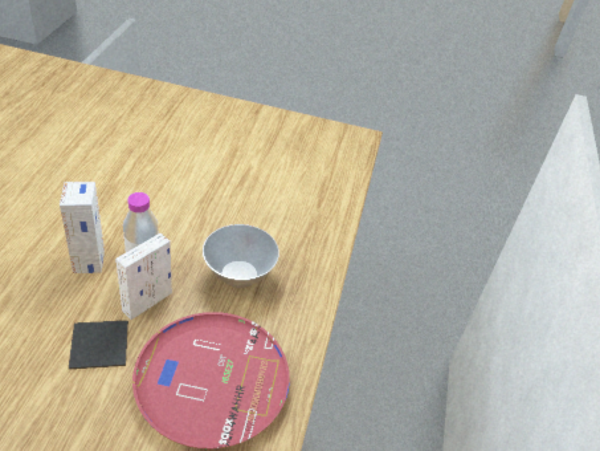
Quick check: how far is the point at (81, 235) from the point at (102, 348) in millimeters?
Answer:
171
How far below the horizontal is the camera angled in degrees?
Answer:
43
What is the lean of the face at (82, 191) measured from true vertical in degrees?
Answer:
90
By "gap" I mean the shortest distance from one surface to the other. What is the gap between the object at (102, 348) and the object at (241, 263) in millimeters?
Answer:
141
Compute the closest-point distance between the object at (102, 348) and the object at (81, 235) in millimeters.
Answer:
99
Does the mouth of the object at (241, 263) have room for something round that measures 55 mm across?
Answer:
Yes.
